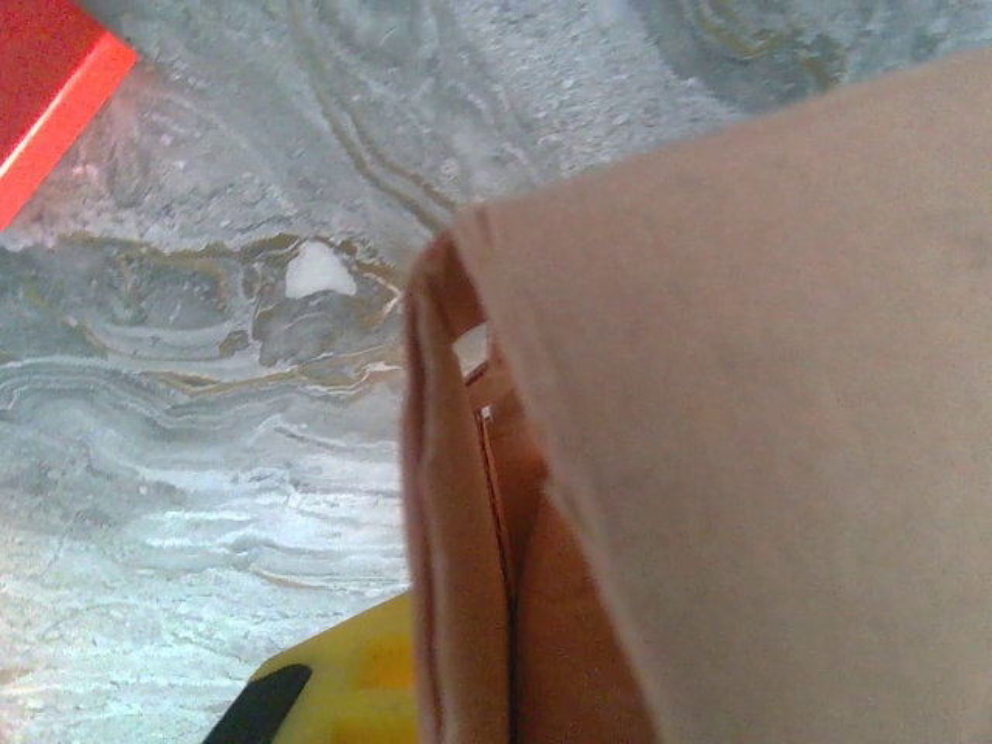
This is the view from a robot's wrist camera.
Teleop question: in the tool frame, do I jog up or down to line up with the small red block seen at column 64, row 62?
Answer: up
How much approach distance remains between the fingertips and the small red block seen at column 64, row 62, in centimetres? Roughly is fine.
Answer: approx. 8 centimetres
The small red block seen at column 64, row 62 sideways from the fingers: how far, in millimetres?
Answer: left: 99 millimetres
